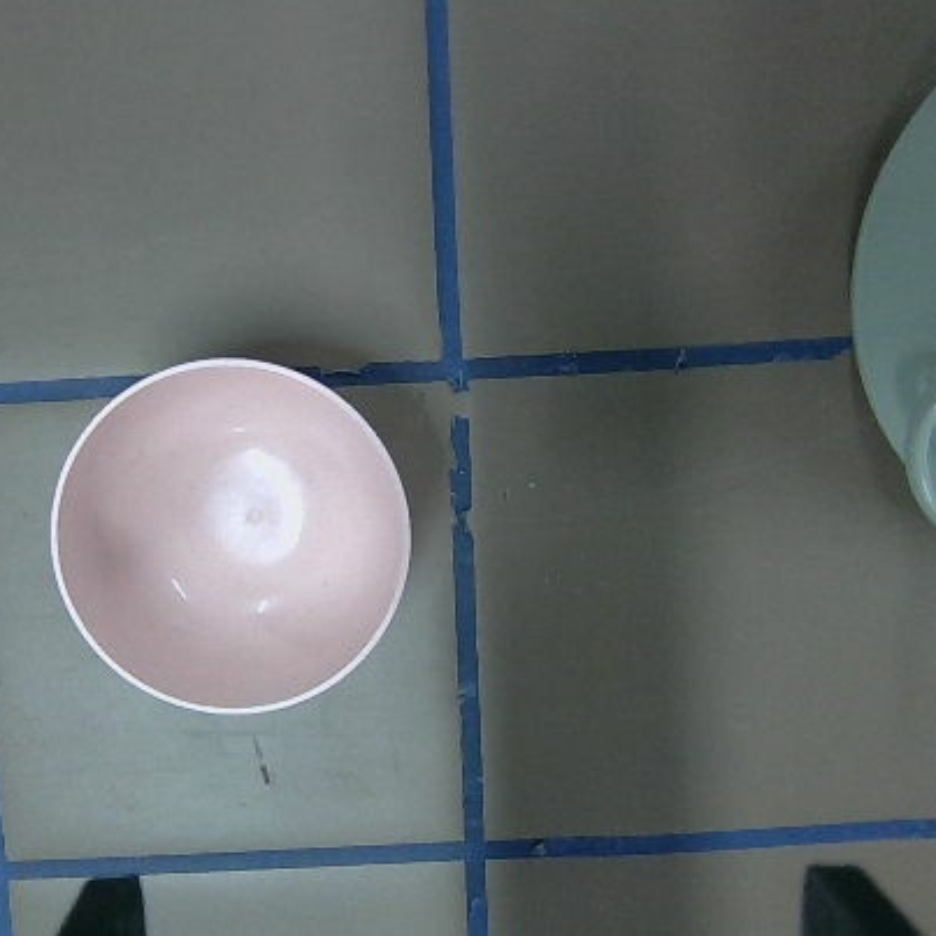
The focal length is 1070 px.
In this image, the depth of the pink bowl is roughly 19.8 in.
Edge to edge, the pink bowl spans 5.8 in.
